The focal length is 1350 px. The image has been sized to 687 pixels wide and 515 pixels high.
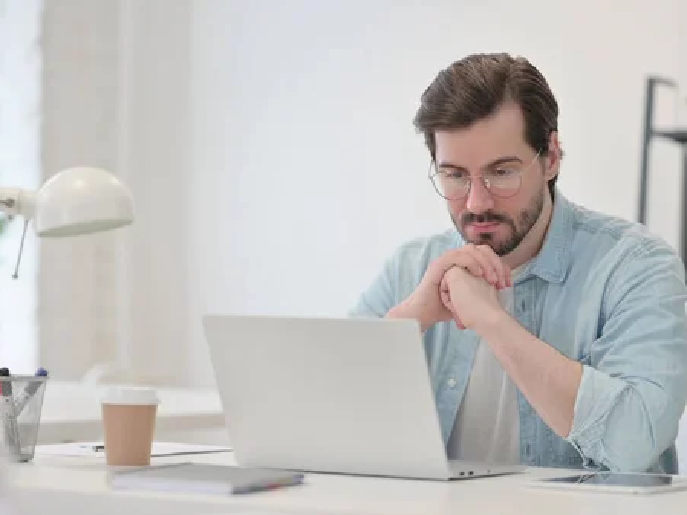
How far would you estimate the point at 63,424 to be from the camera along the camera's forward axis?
2042mm

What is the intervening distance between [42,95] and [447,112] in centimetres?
257

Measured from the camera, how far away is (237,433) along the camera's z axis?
5.00 ft

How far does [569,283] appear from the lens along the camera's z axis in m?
1.90

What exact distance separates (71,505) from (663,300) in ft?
2.82

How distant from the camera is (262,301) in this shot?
440 cm

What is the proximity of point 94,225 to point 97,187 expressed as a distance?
7 cm

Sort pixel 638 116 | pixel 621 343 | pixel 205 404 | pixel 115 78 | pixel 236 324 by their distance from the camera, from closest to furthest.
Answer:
1. pixel 236 324
2. pixel 621 343
3. pixel 205 404
4. pixel 638 116
5. pixel 115 78

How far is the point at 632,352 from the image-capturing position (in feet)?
5.71

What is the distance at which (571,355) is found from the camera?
1.88 metres

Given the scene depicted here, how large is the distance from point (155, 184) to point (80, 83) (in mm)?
421

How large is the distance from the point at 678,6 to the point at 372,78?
98 centimetres

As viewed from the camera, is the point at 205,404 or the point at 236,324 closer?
the point at 236,324

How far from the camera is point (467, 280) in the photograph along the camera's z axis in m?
1.76

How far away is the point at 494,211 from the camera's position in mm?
1882

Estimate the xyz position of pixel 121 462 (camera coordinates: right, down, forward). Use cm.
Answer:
(-26, 24, 155)

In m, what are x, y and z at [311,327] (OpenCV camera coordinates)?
(-0.03, 0.07, 1.42)

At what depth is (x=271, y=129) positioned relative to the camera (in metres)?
4.39

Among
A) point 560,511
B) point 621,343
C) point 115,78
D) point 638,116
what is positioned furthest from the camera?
point 115,78

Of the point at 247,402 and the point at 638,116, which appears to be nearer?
the point at 247,402

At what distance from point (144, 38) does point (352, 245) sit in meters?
1.00

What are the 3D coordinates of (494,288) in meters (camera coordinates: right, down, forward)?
(0.20, 0.04, 1.79)

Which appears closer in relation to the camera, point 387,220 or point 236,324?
point 236,324
